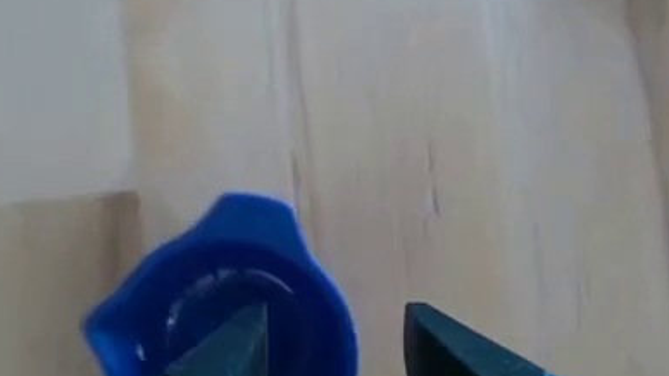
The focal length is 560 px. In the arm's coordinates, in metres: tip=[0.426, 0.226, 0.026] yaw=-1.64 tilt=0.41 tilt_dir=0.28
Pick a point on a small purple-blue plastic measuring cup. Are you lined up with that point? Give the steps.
Small purple-blue plastic measuring cup: at (311, 340)
Spot straight below the gripper: (345, 321)
Error right in the image ≈ -0.008 m
Error up in the image ≈ -0.005 m
Image right, in the arm's axes = (cos(yaw), sin(yaw)) = (cos(-1.64), sin(-1.64)) = (-0.069, -0.998)
Image up, in the arm's axes = (-sin(yaw), cos(yaw)) = (0.998, -0.069)
Move = error right × image right + error up × image up = -0.008 × (-0.069, -0.998) + (-0.005) × (0.998, -0.069) = (-0.004, 0.008) m
Goal = tip + move = (0.426, 0.226) + (-0.004, 0.008) = (0.422, 0.234) m
Length of the move = √((-0.004)² + 0.008²) = 0.009 m
Lined up (within 0.02 m)? 0.009 < 0.02, so yes
